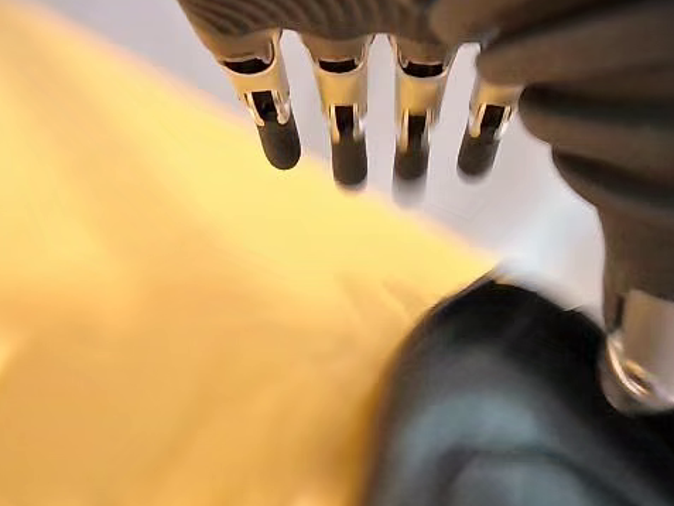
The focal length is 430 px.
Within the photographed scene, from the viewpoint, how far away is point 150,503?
134 mm

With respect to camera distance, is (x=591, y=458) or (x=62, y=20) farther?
(x=62, y=20)

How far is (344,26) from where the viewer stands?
7.4 cm

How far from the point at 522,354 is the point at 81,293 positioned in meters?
0.158

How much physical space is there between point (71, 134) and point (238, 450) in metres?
0.142

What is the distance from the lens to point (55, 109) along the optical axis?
7.50 inches

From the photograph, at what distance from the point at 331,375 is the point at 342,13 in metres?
0.129

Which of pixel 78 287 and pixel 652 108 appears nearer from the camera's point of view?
pixel 652 108

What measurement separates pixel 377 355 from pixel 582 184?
12.6 cm

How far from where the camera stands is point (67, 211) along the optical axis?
175 millimetres

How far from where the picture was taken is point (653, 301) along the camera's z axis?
2.34 inches

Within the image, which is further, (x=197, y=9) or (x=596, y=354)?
(x=596, y=354)

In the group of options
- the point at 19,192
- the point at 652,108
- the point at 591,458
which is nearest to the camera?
the point at 652,108

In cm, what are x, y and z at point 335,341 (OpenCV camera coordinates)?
(0.0, 3.5, 17.3)

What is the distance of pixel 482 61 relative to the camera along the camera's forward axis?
6.4 cm

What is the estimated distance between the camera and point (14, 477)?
132 mm

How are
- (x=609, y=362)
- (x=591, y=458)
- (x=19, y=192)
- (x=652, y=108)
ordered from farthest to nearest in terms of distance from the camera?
(x=19, y=192) → (x=591, y=458) → (x=609, y=362) → (x=652, y=108)

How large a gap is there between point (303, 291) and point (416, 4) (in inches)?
5.25

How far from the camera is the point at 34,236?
0.551 ft

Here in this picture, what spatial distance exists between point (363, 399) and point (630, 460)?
89 millimetres

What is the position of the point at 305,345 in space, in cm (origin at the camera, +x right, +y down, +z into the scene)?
(-1.2, 3.6, 17.0)

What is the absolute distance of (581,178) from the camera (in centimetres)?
5.9

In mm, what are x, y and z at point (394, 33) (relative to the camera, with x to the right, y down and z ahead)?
(10, -39, 74)
